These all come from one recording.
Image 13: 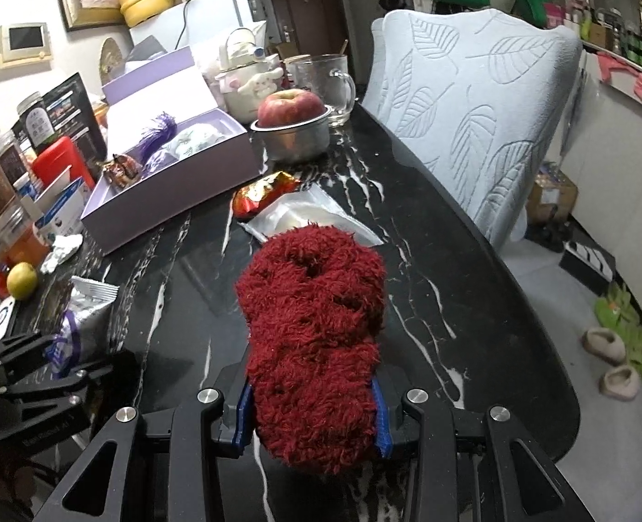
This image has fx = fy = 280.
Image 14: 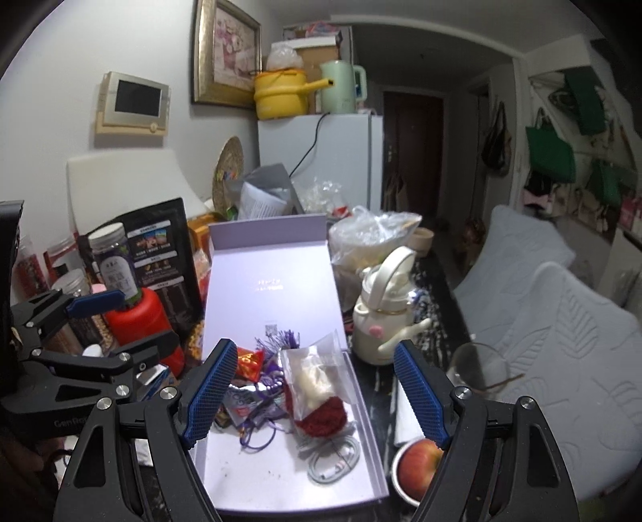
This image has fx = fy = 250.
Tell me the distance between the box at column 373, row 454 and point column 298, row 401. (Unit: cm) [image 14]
About 11.0 centimeters.

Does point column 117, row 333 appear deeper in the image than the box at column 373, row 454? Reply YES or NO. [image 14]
YES.

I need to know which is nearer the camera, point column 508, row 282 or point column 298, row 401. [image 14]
Point column 298, row 401.

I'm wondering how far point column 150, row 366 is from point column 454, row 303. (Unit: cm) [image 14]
About 60.0 centimeters.

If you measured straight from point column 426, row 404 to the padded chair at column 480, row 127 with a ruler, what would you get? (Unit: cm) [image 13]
About 36.4 centimeters.

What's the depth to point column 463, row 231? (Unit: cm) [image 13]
About 20.6 centimeters.

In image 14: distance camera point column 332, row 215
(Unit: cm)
About 72.9 centimeters.

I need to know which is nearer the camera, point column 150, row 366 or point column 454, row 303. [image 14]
Point column 150, row 366.

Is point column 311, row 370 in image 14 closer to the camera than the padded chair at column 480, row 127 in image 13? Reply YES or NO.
YES.

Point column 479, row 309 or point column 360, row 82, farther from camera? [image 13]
Point column 360, row 82.

